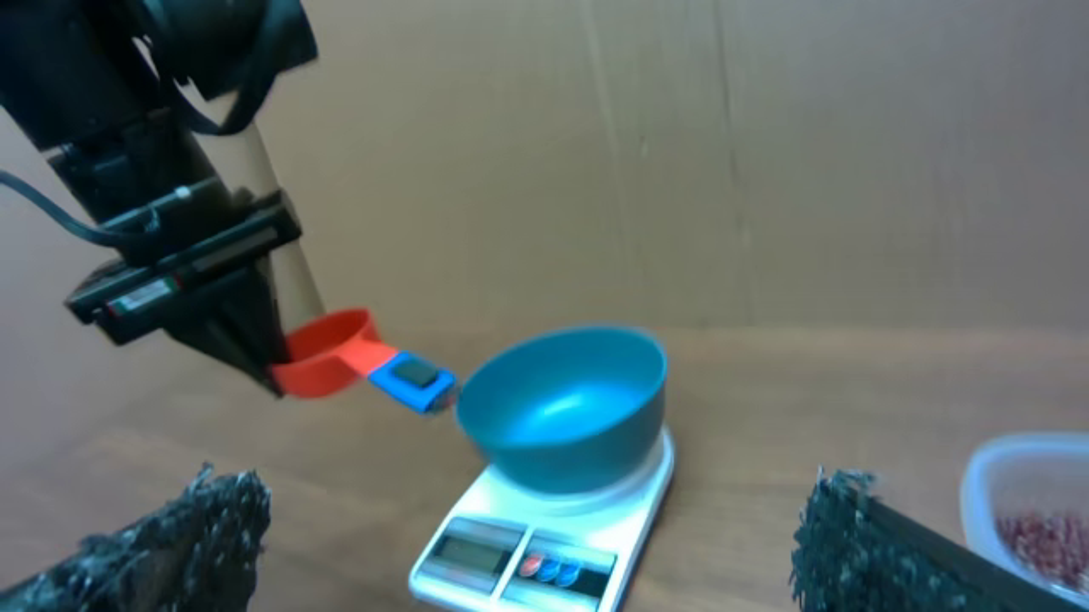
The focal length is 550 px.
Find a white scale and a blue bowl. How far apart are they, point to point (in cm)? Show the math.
White scale: pixel (531, 551), depth ≈ 38.2 cm
Blue bowl: pixel (562, 405), depth ≈ 49.7 cm
Difference in the image plane ≈ 8.4 cm
Depth difference = 49.7 − 38.2 = 11.5 cm
Distance = √(difference in the image plane² + depth difference²) = √(8.4² + 11.5²) = 14.2 cm
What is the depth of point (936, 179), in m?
0.498
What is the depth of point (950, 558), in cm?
6.6
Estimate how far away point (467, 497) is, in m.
0.449
